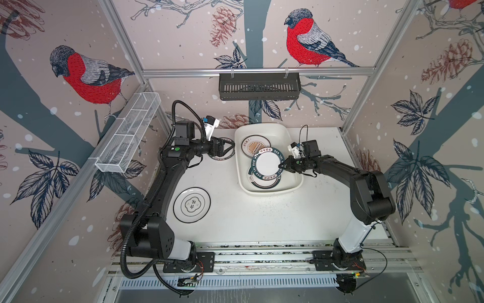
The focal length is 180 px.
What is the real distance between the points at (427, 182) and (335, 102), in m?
0.606
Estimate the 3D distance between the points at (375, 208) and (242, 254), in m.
0.551
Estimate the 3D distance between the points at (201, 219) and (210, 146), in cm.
37.8
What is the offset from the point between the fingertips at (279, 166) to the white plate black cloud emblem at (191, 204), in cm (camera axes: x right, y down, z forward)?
-43.7, 18.6, -3.9
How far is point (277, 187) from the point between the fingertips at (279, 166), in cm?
11.0
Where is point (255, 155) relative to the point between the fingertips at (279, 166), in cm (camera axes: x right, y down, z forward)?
-11.7, -5.2, 5.4
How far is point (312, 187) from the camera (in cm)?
96.4
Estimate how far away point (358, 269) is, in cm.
72.5
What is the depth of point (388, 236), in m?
0.830
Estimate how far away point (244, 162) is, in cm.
105.8
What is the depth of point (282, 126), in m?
1.144
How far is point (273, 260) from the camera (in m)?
0.765
